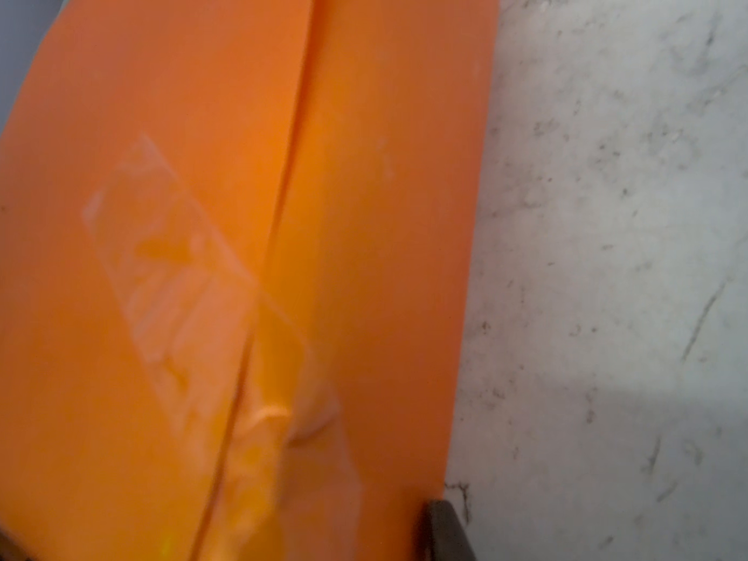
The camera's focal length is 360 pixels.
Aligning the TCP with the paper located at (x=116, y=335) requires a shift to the left.
